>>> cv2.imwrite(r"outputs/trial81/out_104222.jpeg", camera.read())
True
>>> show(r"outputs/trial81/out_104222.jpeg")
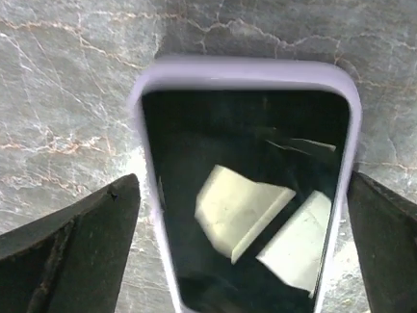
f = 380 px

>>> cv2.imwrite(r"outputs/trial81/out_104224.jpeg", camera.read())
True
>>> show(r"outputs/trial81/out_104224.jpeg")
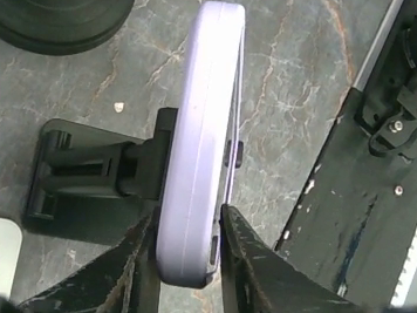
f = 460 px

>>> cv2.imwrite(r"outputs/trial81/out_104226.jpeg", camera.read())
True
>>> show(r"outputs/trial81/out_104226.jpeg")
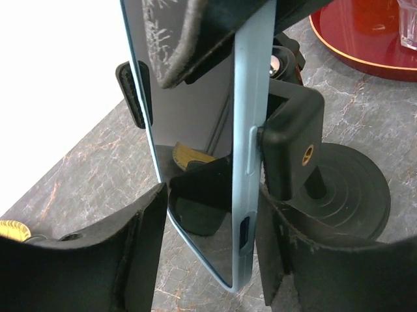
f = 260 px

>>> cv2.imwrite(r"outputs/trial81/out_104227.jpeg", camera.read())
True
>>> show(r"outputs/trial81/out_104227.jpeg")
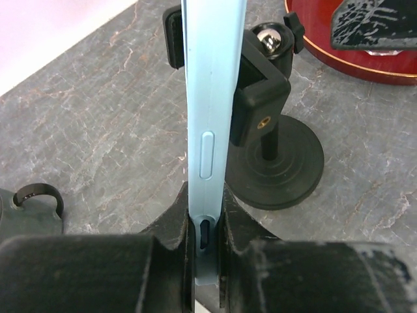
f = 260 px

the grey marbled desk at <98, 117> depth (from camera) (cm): 38
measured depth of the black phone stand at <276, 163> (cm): 27
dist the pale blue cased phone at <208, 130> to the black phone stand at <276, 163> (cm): 21
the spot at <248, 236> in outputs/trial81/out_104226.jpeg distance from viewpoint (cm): 10
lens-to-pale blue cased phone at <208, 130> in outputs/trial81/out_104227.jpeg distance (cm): 7
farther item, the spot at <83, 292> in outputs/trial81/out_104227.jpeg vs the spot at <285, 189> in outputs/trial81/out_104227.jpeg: spot at <285, 189> in outputs/trial81/out_104227.jpeg
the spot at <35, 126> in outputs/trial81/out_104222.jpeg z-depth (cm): 17
